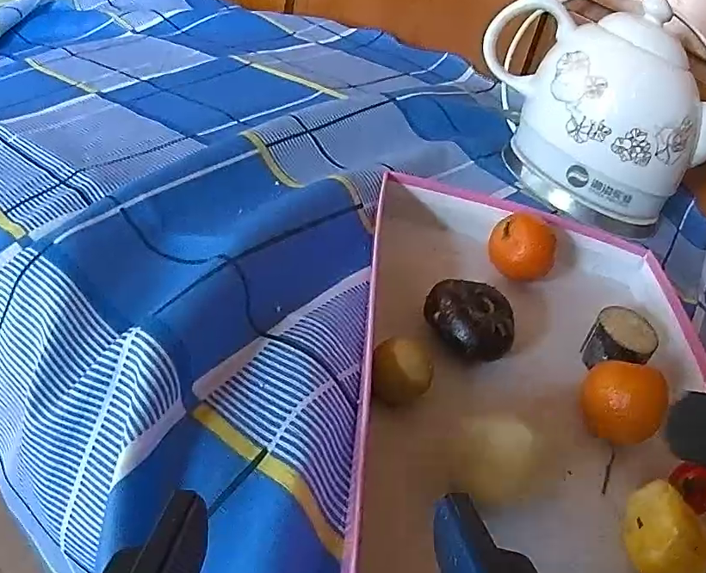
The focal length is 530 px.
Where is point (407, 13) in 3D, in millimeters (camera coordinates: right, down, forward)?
(76, -364, 633)

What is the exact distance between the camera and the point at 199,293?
0.667 feet

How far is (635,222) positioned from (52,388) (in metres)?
0.416

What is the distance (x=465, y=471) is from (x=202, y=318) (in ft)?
0.375

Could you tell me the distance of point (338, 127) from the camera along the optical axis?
1.254ft

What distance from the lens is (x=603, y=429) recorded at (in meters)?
0.202

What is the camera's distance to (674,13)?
41.6 centimetres

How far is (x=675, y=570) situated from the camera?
15.1cm

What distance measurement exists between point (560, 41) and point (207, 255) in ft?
1.085

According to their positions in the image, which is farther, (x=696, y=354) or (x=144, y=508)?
(x=696, y=354)

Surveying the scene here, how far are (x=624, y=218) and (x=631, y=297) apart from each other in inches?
4.07

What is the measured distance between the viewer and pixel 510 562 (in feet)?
0.271

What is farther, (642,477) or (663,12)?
(663,12)

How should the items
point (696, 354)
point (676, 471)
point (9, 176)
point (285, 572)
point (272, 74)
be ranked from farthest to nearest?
point (272, 74) > point (9, 176) > point (696, 354) > point (676, 471) > point (285, 572)

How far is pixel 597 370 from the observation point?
0.688 ft

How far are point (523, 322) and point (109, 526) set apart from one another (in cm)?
21.5

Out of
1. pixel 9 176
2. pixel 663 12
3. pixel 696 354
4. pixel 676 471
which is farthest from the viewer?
pixel 663 12

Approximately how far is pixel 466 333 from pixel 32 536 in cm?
22.6

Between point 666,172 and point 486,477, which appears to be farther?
point 666,172

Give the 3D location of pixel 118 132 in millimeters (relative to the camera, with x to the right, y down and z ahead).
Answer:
(-168, -118, 351)

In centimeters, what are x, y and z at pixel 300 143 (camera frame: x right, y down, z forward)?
(-3.5, -9.9, 35.3)

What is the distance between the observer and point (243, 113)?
0.406m

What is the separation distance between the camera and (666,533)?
154mm
